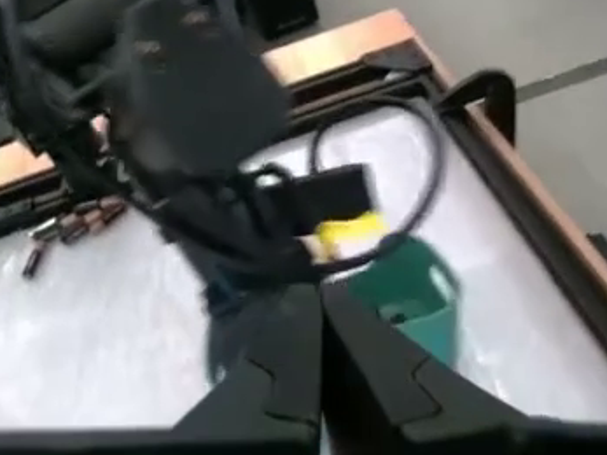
Can you tell me whether the surface at (300, 340) or the surface at (21, 210) is closer to the camera? Return JSON. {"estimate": "surface at (300, 340)"}
What's the straight distance from the surface at (300, 340) over to the surface at (327, 293) in millimetres? Return JSON. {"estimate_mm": 22}
i need the depth for the surface at (457, 35)
Use millimetres. Return JSON. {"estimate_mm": 2215}
Less than 69 millimeters between the lens and the surface at (327, 293)? Return JSON. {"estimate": false}
